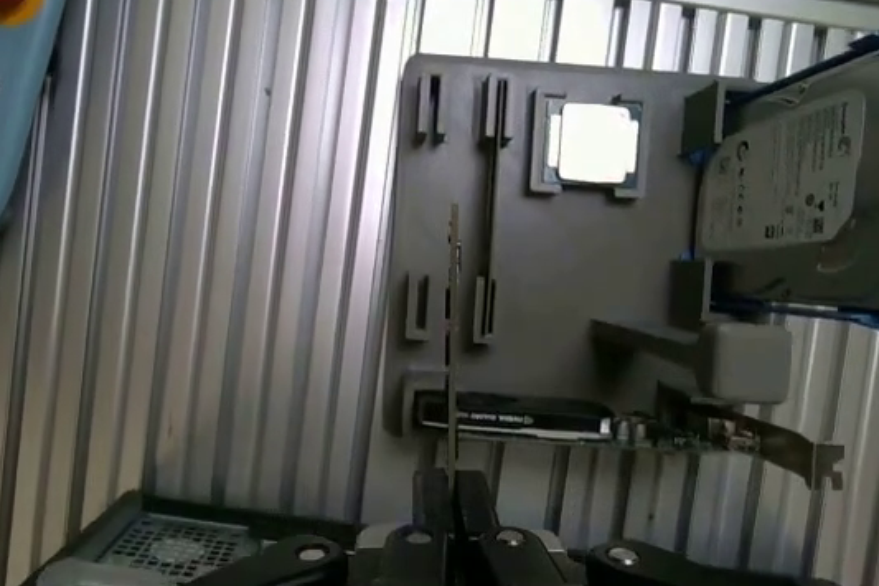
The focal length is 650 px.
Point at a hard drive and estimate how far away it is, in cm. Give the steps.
Pixel: (808, 210)
Edge pixels: (809, 75), (809, 306)
Size in the image = 306 − 75 = 231 px
Actual size ≈ 10.2 cm
Depth = focal length × actual size / size in the image = 650 × 10.2 / 231 = 28.7 cm
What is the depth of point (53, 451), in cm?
36.6
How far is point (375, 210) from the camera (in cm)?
37.2
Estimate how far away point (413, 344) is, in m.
0.368
